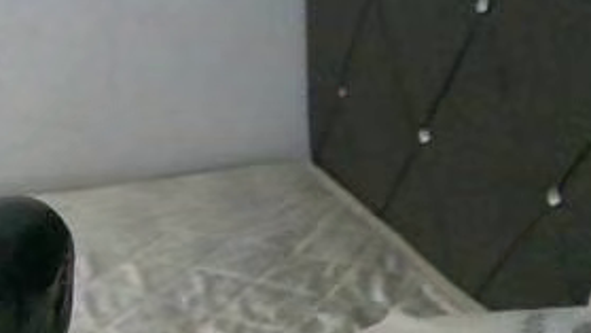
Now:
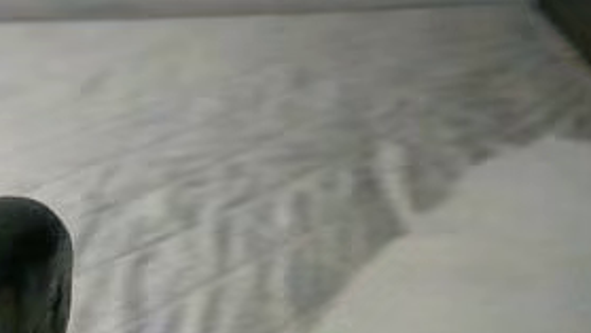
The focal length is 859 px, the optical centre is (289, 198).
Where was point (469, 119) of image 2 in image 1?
[283, 291]
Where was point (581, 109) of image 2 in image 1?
[388, 266]
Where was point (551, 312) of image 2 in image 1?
out of view
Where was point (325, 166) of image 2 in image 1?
out of view
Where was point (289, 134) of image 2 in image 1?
out of view
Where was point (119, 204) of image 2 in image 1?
out of view
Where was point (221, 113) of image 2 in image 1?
hidden
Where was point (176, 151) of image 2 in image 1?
out of view
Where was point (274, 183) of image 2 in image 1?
out of view
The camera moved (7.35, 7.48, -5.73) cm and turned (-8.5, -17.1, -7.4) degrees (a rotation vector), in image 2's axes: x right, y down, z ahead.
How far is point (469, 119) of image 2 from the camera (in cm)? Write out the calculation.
Same point in image 1: (283, 291)
Lens distortion: small
Without the rotation = (283, 291) rotated by (8.5, 17.1, 7.4) degrees = (542, 179)
Disparity in x = 542 - 469 = 73 px
Pixels from centre = 542 - 289 = 253 px
Depth = (focal length * move right - pixels from centre * move ahead) / disparity = (859 * 7.35 - 253 * (-5.73)) / 73 = (6313.65 - (-1449.69)) / 73 = 7763.34 / 73 = 106.3 cm
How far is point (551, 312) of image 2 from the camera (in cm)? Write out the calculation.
Same point in image 1: out of view, so can't triangulate
Estimated depth: about 47.3 cm
